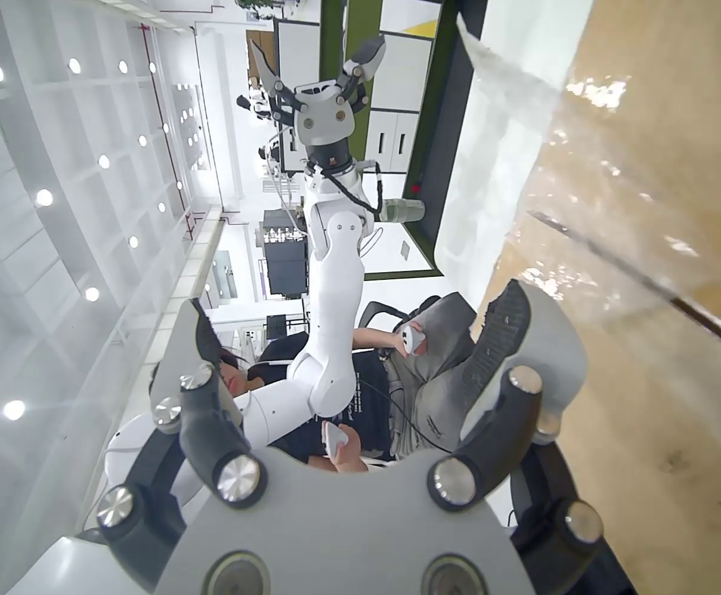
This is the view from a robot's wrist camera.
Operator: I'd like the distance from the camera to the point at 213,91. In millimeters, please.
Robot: 4938 mm.
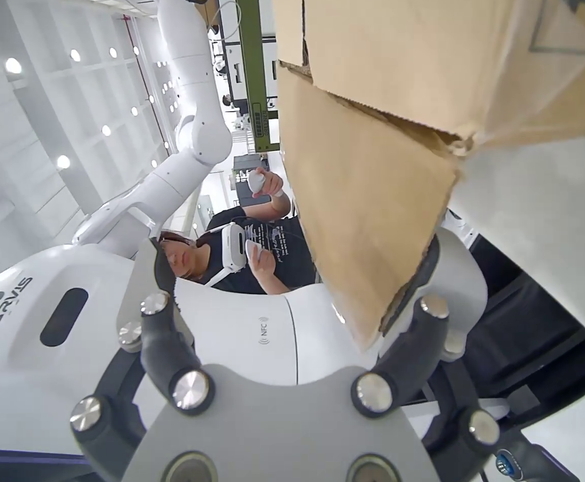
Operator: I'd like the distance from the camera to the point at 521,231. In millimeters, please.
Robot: 194 mm.
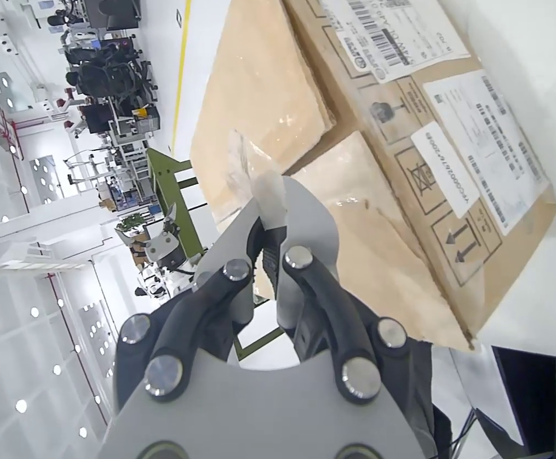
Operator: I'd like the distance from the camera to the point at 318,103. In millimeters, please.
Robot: 131 mm.
